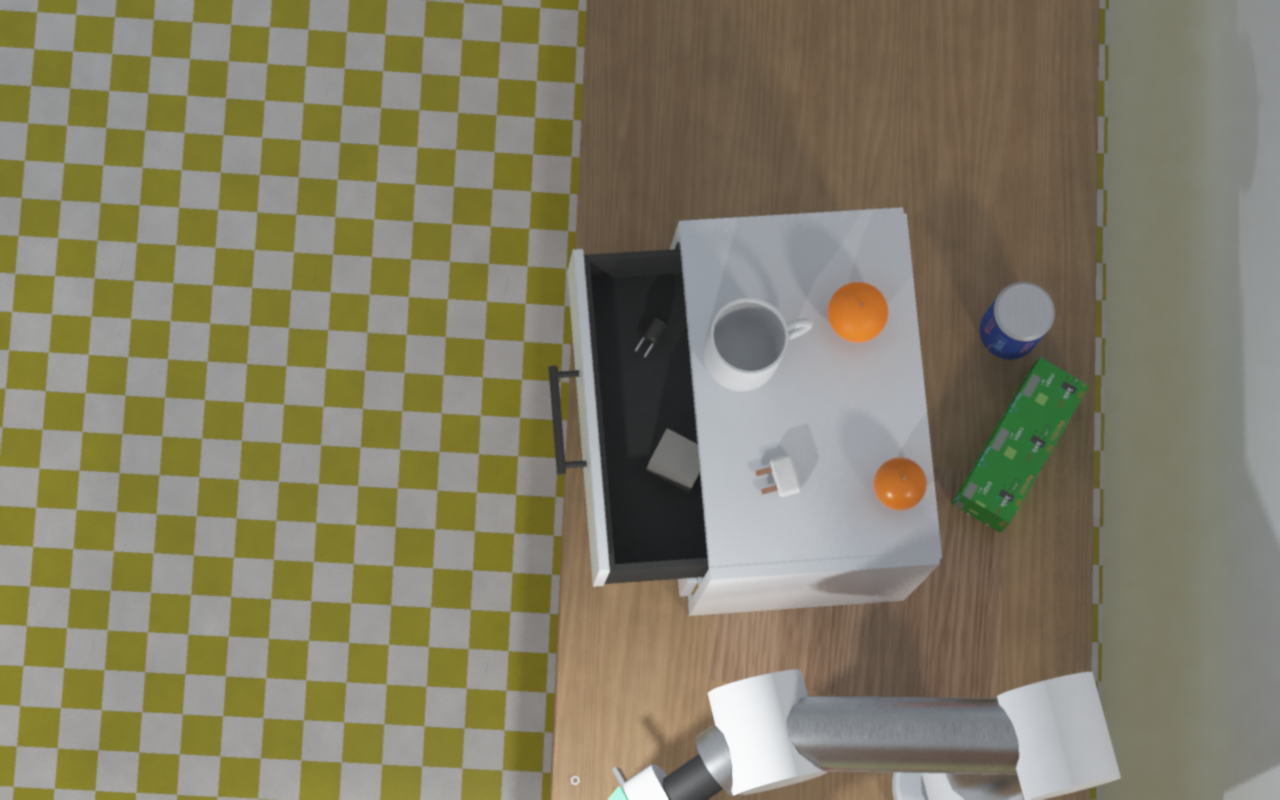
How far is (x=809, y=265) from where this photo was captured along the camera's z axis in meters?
3.933

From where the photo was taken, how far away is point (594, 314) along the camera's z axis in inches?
158.53

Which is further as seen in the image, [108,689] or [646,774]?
[108,689]

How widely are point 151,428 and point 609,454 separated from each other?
3.304ft

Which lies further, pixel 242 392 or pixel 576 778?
pixel 242 392

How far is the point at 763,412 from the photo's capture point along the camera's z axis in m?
3.891

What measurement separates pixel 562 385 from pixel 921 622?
0.881 m

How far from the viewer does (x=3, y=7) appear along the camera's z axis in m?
4.875

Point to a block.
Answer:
(676, 460)

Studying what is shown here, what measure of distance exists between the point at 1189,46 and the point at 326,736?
150.0cm

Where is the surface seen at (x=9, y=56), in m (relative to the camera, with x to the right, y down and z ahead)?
(-0.903, -0.492, 4.860)

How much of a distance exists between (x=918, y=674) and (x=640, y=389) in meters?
0.492

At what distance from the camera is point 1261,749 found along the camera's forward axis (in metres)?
3.892

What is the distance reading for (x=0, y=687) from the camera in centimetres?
466.7

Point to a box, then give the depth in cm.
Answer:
(1020, 444), 411.1 cm

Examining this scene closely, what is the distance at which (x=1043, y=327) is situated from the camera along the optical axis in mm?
4101

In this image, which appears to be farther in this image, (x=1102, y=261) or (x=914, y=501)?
(x=1102, y=261)

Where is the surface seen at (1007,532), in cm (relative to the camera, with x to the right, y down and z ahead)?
(45.0, 16.2, 415.6)

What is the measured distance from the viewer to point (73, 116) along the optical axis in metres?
4.849
